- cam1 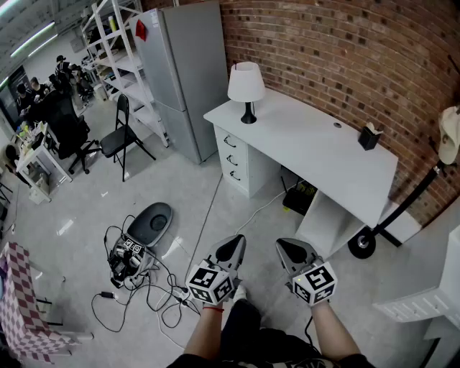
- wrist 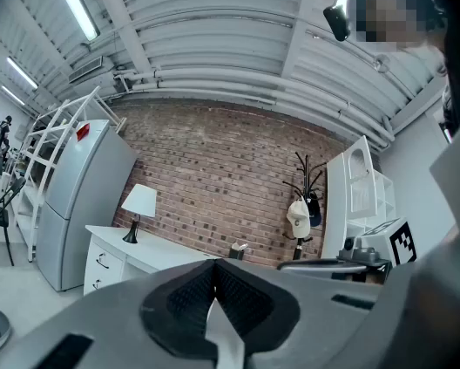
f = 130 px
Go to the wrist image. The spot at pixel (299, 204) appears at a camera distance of 0.934m.
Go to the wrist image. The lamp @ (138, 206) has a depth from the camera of 0.640m.
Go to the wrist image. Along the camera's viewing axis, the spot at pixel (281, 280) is 0.068m out.
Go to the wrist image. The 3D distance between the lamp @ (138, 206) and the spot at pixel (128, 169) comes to 0.820m.
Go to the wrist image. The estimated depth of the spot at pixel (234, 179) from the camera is 1.298m.
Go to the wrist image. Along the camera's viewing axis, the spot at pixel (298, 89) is 1.228m out.
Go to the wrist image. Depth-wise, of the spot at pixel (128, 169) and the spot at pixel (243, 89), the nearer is the spot at pixel (128, 169).
